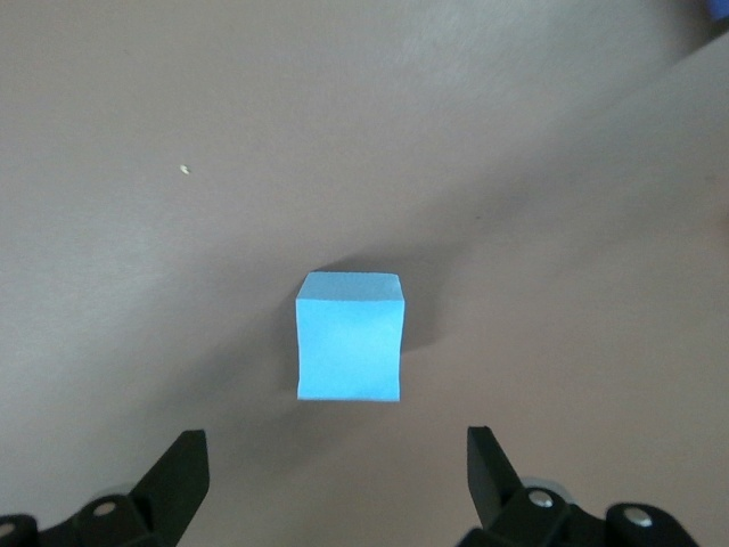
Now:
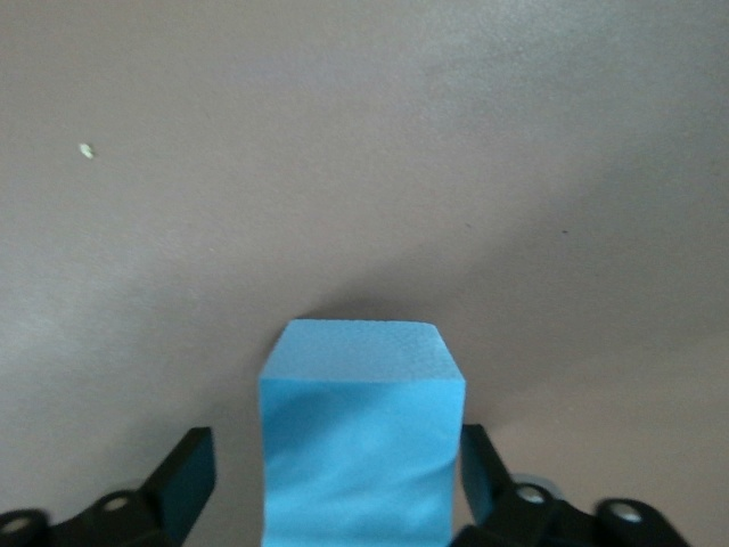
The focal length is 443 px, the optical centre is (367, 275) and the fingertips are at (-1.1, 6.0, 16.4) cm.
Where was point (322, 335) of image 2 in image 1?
[329, 280]
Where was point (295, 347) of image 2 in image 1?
[314, 285]
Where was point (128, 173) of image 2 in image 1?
[209, 183]
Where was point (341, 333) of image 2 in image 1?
[340, 279]
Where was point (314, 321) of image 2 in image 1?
[324, 273]
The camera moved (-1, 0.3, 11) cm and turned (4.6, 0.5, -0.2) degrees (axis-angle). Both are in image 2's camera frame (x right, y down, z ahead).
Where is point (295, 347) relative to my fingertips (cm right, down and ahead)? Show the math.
Match in image 1: (314, 285)
Lens distortion: small
Corrected for the turn = (314, 285) rotated by (-4.6, -0.5, 0.2) degrees = (310, 321)
Parallax in y = 321 - 347 = -26 px
Pixels from centre = 321 - 275 = 46 px
Depth = (focal length * move down - pixels from centre * move ahead) / parallax = (443 * 0.3 - 46 * 11) / (-26) = (132.9 - 506) / (-26) = -373.1 / (-26) = 14.4 cm
Right of the camera = (x - centre x) * depth / focal length = (295 - 367) * 14.4 / 443 = -2.3 cm
Down from the camera = (y - centre y) * depth / focal length = (347 - 275) * 14.4 / 443 = 2.3 cm
Offset = (right, down, depth) - fingertips = (-2.3, 2.3, 14.4) - (-1.1, 6.0, 16.4) = (-1.2, -3.7, -2.0) cm
Between the fingers? no
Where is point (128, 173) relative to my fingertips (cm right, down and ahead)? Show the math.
Match in image 1: (209, 183)
Lens distortion: small
Corrected for the turn = (209, 183) rotated by (-4.6, -0.5, 0.2) degrees = (207, 219)
Parallax in x = 207 - 128 = 79 px
Pixels from centre = 207 - 367 = -160 px
Depth = (focal length * move right - pixels from centre * move ahead) / parallax = (443 * (-1) - (-160) * 11) / 79 = (-443 - (-1760)) / 79 = 1317 / 79 = 16.7 cm
Right of the camera = (x - centre x) * depth / focal length = (128 - 367) * 16.7 / 443 = -9.0 cm
Down from the camera = (y - centre y) * depth / focal length = (173 - 275) * 16.7 / 443 = -3.8 cm
Offset = (right, down, depth) - fingertips = (-9.0, -3.8, 16.7) - (-1.1, 6.0, 16.4) = (-7.9, -9.8, 0.3) cm
Between the fingers? no
